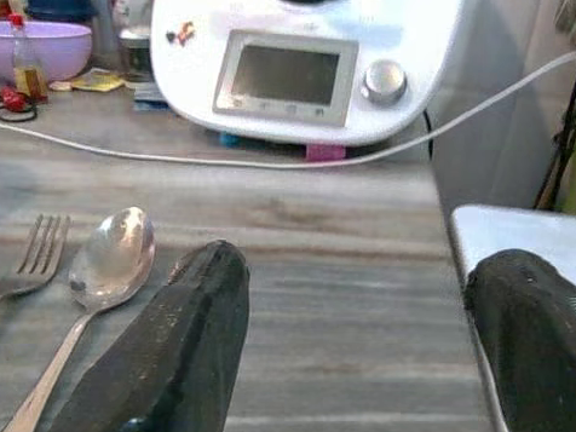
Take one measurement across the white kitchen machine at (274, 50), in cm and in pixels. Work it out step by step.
Real size: about 28.1 cm
Opposite edges: (151, 50), (449, 50)
Size in pixels = 449 - 151 = 298 px
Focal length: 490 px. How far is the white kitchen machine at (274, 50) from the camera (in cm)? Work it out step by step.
Depth = focal length * real size / size in pixels = 490 * 28.1 / 298 = 46.2 cm
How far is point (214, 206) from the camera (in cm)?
34.2
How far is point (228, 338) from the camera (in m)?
0.084
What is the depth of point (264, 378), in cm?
20.0
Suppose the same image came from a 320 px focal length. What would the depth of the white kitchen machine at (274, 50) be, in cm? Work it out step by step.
Depth = focal length * real size / size in pixels = 320 * 28.1 / 298 = 30.2 cm
